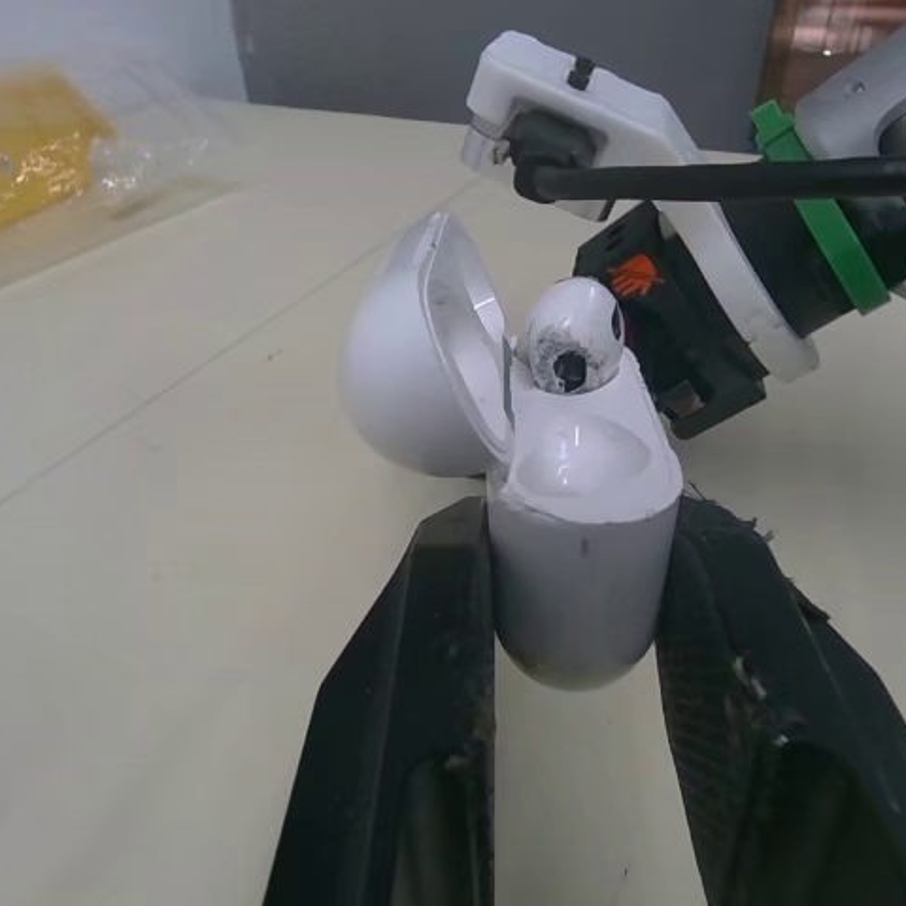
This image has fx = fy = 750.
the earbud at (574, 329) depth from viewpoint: 9 cm
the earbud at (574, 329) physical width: 1 cm
